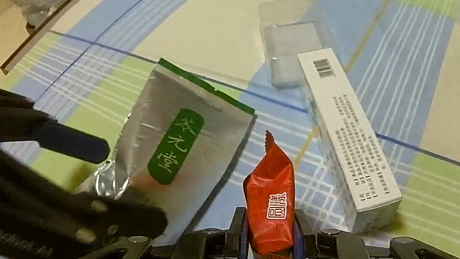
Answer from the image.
what is distance of the red packet at (268, 185) to the camera
a) 0.094 m b) 0.197 m c) 0.136 m
c
Across, is the red packet at (268, 185) bigger than 0.05 m?
a) Yes b) No
b
